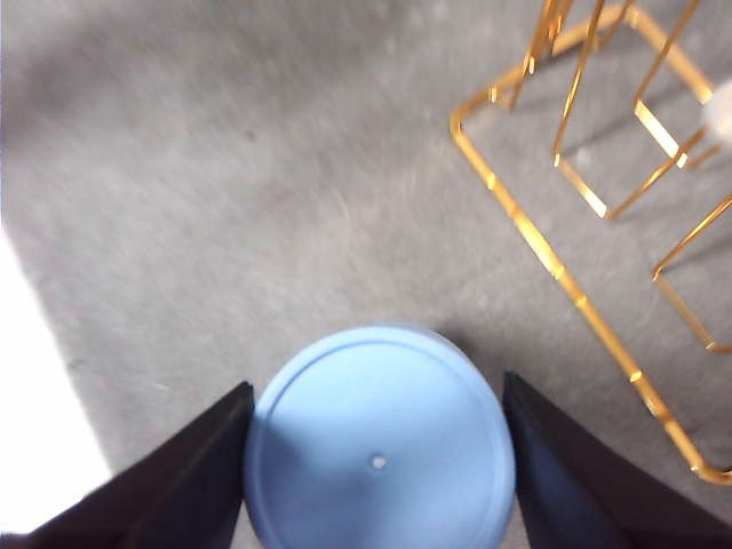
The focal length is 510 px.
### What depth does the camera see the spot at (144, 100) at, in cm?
31.8 cm

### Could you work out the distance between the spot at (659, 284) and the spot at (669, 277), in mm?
6 mm

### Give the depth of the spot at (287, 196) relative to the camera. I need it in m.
0.293 m

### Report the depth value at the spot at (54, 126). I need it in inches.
12.6 in

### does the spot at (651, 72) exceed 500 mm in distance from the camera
no

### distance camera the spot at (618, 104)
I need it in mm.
287 mm

